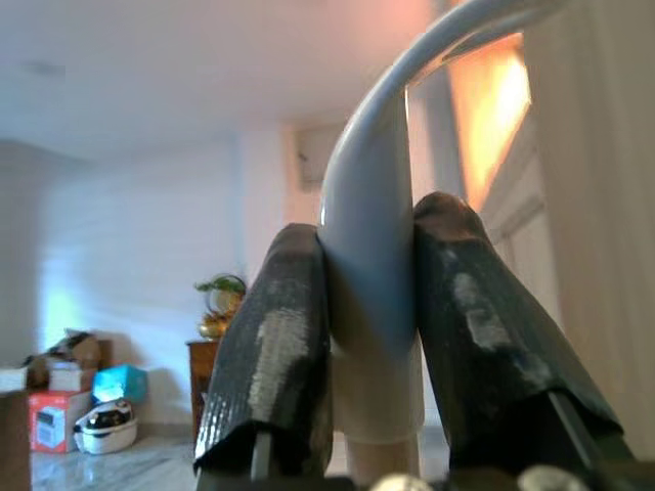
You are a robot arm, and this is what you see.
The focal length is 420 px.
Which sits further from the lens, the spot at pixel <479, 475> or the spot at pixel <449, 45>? the spot at pixel <479, 475>
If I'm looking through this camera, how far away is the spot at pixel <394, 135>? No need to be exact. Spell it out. eight centimetres
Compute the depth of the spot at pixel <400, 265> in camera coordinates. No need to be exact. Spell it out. eight centimetres
